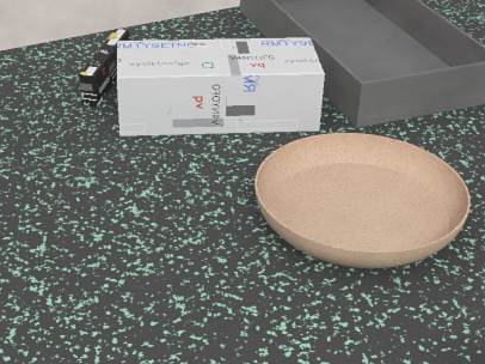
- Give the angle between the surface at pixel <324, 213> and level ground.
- ~0°
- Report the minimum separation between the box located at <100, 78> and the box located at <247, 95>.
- ~0.4 in
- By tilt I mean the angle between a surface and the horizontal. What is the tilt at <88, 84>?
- ~90°
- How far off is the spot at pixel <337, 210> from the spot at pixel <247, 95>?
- ~4.1 in
